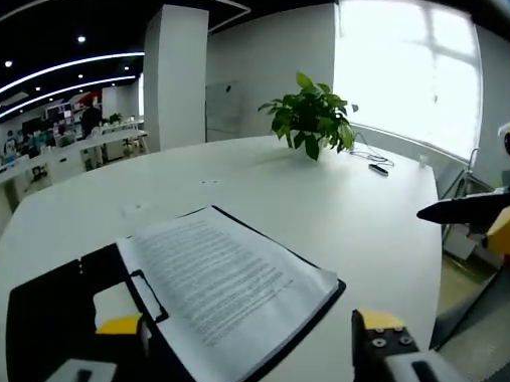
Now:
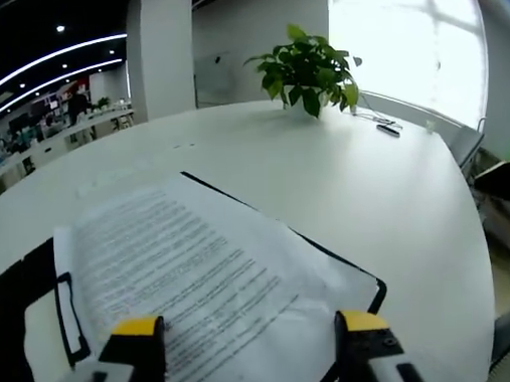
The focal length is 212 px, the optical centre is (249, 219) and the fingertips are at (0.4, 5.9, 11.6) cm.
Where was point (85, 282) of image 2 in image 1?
[159, 276]
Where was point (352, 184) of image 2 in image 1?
[344, 217]
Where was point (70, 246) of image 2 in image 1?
[138, 252]
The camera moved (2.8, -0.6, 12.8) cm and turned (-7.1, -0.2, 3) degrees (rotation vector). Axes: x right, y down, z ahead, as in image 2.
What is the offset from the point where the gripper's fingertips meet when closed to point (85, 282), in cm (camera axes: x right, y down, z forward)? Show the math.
Match in image 1: (159, 276)
Lens distortion: too large to triangulate
Estimated depth ≈ 13.9 cm
Right of the camera ≈ -14.6 cm
Down from the camera ≈ 5.6 cm
From the fingertips = (right, down, depth) - fingertips = (-14.6, 5.6, 13.9) - (0.4, 5.9, 11.6) = (-15.0, -0.3, 2.3) cm
Between the fingers? no
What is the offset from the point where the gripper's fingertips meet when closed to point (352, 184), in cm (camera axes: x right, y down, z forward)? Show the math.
Match in image 1: (344, 217)
Lens distortion: too large to triangulate
Estimated depth ≈ 28.7 cm
Right of the camera ≈ 15.3 cm
Down from the camera ≈ -5.2 cm
From the fingertips = (right, down, depth) - fingertips = (15.3, -5.2, 28.7) - (0.4, 5.9, 11.6) = (14.9, -11.1, 17.1) cm
Between the fingers? no
